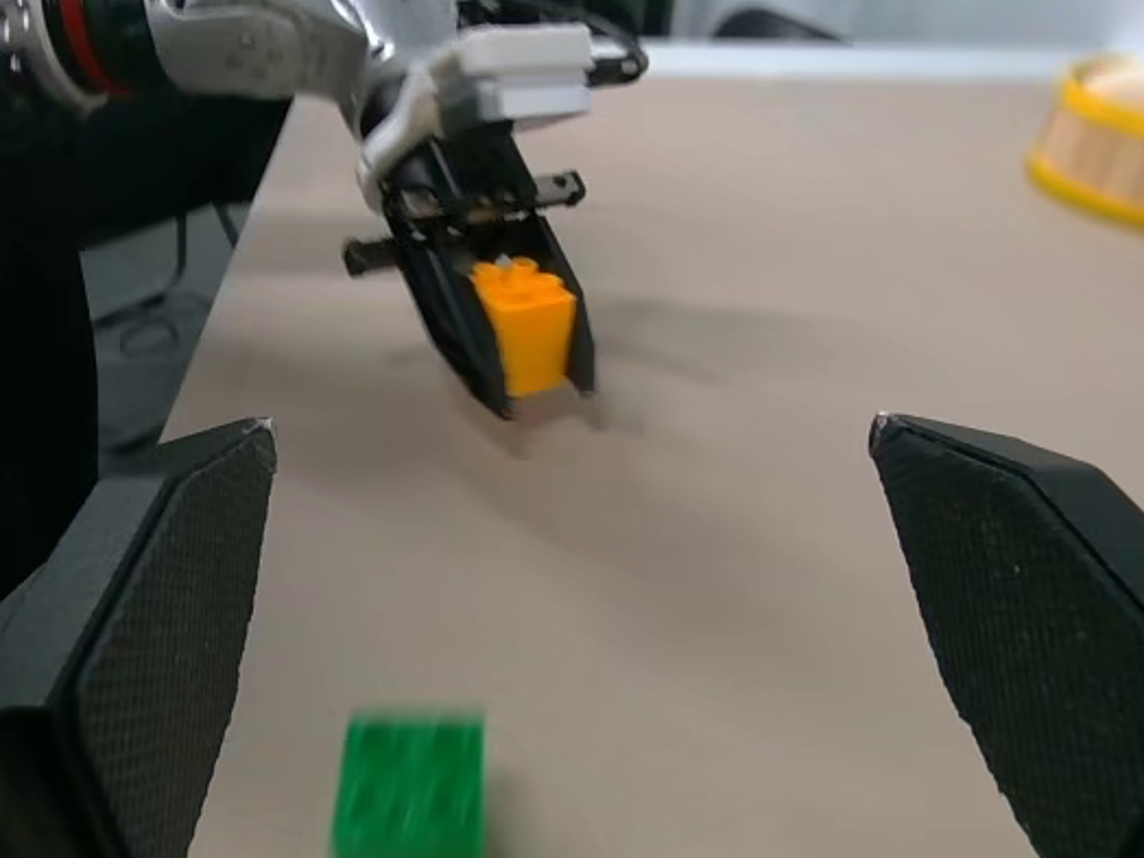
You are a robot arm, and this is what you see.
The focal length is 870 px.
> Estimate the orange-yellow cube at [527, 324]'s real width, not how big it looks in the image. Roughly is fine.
~3 centimetres
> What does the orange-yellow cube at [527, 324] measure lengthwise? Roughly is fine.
~5 centimetres
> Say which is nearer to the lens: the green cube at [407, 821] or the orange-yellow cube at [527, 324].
the green cube
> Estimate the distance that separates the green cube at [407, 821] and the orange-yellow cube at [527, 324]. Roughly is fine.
~17 centimetres
